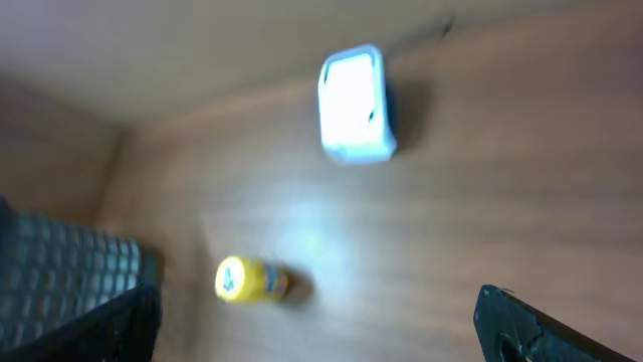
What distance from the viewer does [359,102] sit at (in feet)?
1.356

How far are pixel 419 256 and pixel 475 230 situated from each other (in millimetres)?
70

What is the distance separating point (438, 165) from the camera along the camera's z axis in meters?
0.408

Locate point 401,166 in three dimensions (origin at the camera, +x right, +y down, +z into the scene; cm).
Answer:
(11.0, -1.8, 43.3)

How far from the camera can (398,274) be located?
39.5 centimetres

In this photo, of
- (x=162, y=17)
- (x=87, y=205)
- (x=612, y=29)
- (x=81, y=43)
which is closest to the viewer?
(x=612, y=29)

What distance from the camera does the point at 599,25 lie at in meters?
0.360

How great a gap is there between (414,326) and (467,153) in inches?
8.36

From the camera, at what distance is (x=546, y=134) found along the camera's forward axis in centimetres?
35.6

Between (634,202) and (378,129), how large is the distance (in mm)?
257

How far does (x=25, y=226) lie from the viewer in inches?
18.77

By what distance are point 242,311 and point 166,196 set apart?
1.077 feet

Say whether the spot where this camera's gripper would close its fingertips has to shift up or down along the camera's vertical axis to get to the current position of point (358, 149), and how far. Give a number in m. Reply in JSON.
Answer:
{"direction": "up", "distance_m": 0.077}

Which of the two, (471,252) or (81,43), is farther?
(81,43)

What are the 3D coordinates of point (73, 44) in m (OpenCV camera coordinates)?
(-0.454, -0.251, 0.598)

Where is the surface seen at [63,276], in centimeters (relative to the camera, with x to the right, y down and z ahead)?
(-39.5, 14.9, 50.1)

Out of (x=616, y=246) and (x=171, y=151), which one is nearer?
(x=616, y=246)

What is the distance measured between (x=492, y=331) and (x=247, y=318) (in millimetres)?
465

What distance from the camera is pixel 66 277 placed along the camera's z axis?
19.82 inches

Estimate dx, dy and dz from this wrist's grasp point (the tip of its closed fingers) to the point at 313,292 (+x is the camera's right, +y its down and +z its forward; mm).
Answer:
(-6, 119, 351)

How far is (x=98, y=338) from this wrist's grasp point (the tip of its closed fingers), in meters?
0.053

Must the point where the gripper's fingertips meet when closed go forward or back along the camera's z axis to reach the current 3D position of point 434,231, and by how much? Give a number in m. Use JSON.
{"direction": "forward", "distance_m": 0.293}

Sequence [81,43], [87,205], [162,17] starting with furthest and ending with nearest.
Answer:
[87,205] → [81,43] → [162,17]

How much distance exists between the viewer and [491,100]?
0.397m

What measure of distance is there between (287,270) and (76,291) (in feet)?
1.127

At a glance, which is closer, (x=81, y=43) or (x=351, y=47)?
(x=351, y=47)

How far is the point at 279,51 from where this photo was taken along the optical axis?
55.9 centimetres
